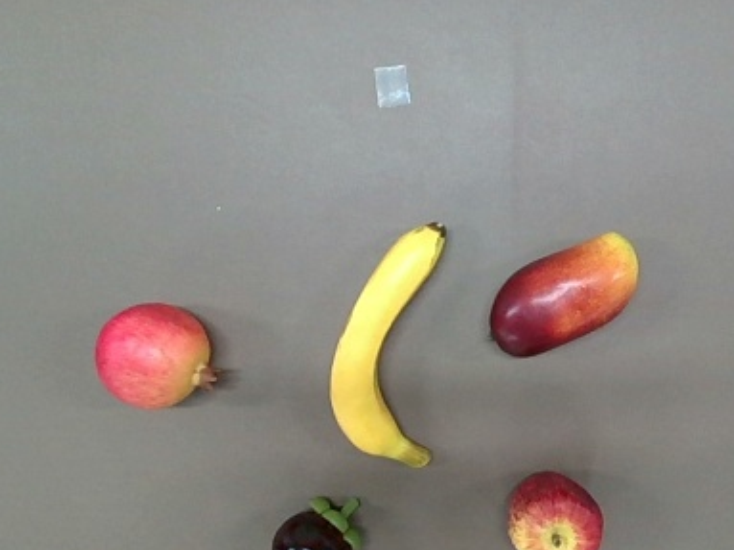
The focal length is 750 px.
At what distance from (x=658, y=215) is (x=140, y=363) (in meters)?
0.395

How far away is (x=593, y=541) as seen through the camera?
0.521m

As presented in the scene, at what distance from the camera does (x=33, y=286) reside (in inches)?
24.38

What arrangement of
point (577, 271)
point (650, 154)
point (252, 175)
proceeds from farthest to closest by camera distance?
point (252, 175)
point (650, 154)
point (577, 271)

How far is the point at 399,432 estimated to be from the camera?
58.0 centimetres

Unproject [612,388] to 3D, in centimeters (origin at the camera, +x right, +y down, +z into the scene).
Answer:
(19.4, 8.9, 56.6)

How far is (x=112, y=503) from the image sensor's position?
2.065 feet

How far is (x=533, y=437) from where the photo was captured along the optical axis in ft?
1.898

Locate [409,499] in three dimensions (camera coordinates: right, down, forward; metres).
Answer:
(0.035, 0.182, 0.597)

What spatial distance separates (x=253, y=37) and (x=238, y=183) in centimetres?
10.9

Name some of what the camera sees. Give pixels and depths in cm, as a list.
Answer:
- apple [556, 524]: 52.2 cm
- banana [374, 347]: 55.5 cm

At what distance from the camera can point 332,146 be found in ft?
1.894

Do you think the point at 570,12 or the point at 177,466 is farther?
the point at 177,466

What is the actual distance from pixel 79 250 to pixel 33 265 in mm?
39

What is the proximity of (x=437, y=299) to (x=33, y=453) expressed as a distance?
1.152ft

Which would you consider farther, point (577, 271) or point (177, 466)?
point (177, 466)

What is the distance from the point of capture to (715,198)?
542mm

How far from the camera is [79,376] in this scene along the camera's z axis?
0.622m
